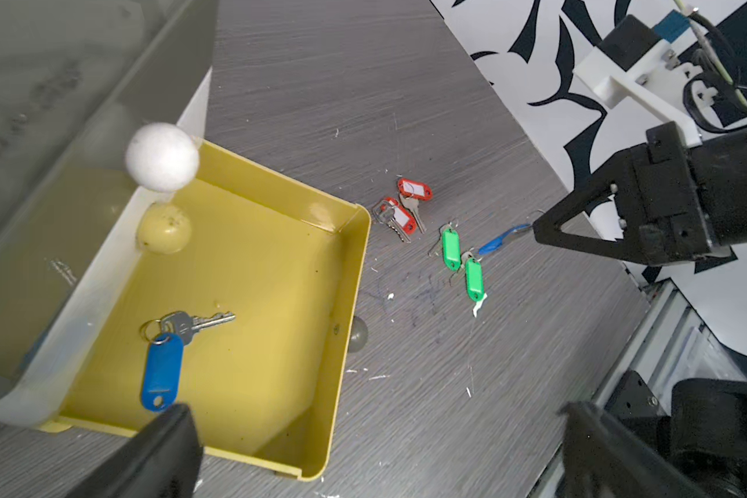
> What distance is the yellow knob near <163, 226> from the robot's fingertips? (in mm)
175 mm
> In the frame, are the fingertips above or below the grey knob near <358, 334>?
below
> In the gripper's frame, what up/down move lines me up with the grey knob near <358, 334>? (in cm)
15.0 cm down
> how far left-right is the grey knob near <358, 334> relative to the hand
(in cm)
1.3 cm to the left
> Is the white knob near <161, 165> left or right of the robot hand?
left
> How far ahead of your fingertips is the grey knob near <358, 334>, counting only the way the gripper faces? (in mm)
186 mm
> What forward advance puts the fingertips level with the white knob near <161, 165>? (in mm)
90 mm
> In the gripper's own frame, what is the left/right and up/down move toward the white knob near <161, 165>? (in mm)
89 mm to the left; 29 mm up
